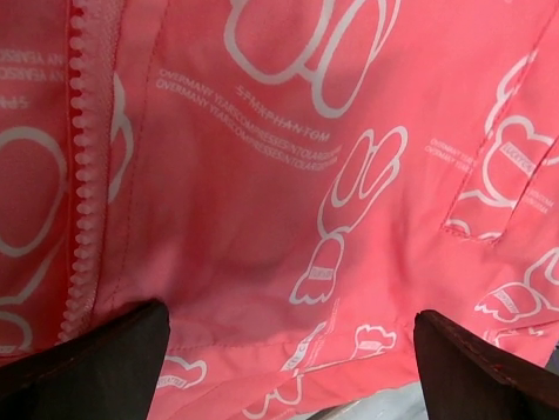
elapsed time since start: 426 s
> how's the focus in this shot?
a little soft and grainy
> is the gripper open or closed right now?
it's open
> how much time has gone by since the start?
426 seconds have gone by since the start.
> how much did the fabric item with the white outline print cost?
i can't tell what it cost from a photo.
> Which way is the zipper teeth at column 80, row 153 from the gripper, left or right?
Left.
